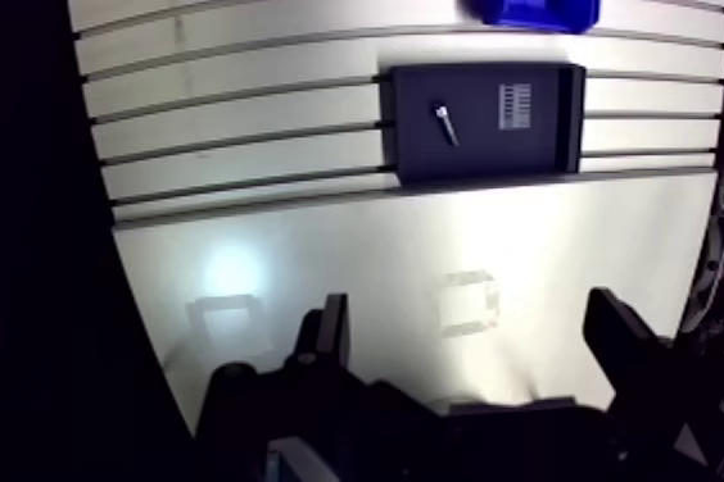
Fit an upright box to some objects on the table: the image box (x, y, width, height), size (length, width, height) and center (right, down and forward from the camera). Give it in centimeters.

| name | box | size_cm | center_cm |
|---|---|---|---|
| black tray | [386, 63, 199, 123] | [20.9, 13.1, 2.5] | [13.6, -12.5, 50.4] |

